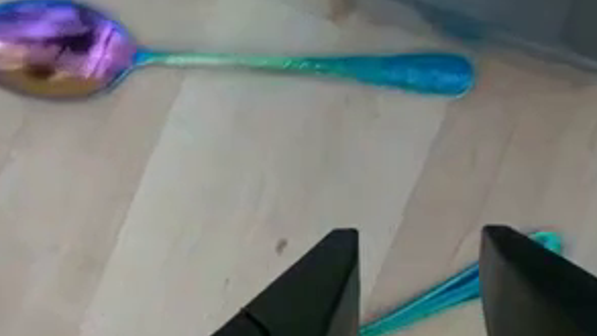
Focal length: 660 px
<question>What's the camera's distance to pixel (56, 216) (centimetres)?</question>
<answer>24.5 cm</answer>
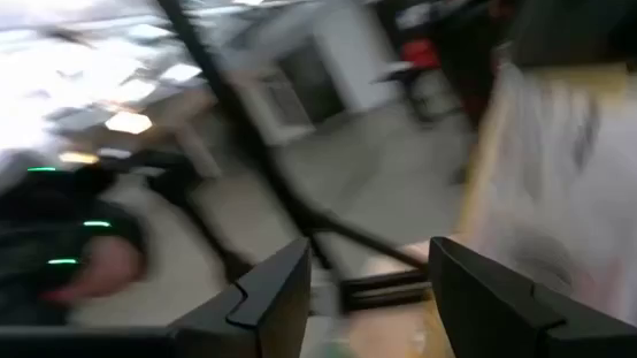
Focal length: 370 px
<question>What's the camera's distance to pixel (536, 1) (centimetres)?</question>
<answer>11.8 cm</answer>
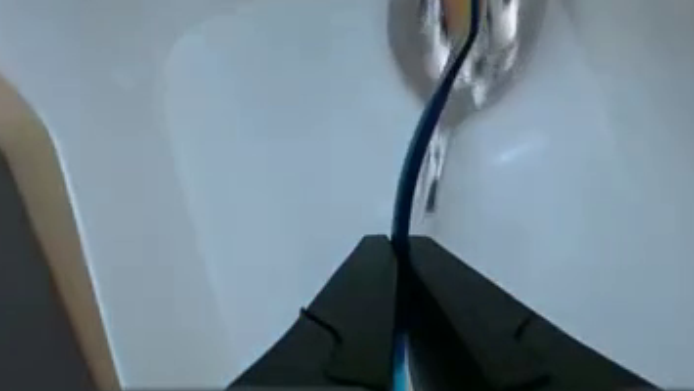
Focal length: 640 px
<question>What's the camera's distance to pixel (235, 161) (centimetres)?</question>
<answer>18.8 cm</answer>
